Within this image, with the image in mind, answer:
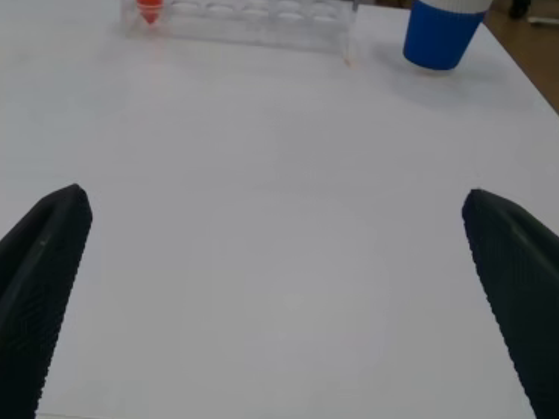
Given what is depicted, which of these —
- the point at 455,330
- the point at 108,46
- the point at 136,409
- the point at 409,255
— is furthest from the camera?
the point at 108,46

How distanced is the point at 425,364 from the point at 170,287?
0.145 m

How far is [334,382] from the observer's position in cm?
24.5

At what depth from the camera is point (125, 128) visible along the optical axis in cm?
38.2

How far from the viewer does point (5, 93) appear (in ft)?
1.302

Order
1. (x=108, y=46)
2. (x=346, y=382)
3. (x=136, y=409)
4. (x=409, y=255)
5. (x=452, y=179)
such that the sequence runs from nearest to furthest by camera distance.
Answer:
(x=136, y=409), (x=346, y=382), (x=409, y=255), (x=452, y=179), (x=108, y=46)

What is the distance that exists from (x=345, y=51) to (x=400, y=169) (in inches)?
7.73

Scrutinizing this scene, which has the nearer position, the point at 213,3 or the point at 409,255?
the point at 409,255

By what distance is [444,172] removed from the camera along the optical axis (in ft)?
1.292

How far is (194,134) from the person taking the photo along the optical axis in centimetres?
38.7

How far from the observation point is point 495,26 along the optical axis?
9.060 ft

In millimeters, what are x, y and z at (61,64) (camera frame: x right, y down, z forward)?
(-205, -136, 443)

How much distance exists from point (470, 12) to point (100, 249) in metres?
0.395

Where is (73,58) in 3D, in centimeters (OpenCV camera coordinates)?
(-19.8, -14.4, 45.3)

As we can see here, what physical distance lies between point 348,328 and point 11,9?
50.5 centimetres

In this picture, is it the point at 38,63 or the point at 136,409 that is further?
the point at 38,63

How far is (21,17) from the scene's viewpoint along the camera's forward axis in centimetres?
50.8

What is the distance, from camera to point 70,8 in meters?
0.538

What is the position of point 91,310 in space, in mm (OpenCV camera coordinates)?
(-102, 55, 254)

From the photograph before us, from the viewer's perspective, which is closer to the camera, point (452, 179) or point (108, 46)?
point (452, 179)

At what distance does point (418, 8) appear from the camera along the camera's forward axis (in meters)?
0.491

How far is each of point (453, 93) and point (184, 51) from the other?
27.3cm

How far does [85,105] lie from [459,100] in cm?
34.7
